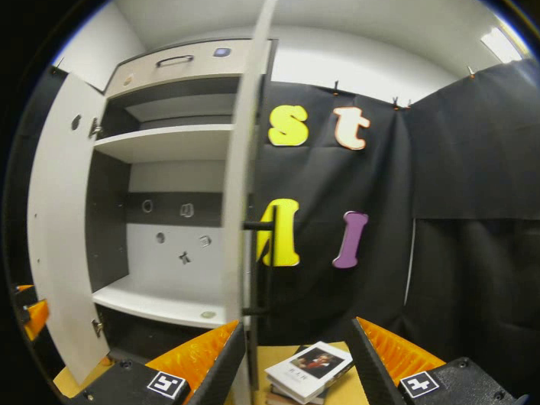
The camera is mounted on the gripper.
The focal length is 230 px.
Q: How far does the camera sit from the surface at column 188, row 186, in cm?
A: 74.8
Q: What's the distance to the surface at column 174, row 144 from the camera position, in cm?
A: 52.2
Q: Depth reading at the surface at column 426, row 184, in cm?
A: 98.3
